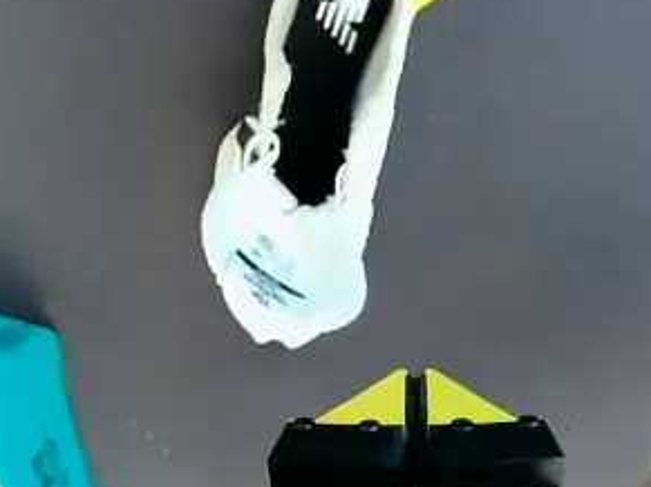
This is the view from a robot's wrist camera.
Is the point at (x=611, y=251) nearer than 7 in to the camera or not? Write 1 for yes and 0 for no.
0
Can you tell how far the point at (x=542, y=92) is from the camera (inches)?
12.9 in.
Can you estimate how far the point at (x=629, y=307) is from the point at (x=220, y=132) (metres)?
0.391 m.
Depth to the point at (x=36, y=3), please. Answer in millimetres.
301 mm.
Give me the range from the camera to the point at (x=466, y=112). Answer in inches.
13.0 in.
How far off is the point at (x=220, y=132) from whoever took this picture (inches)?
13.1 in.
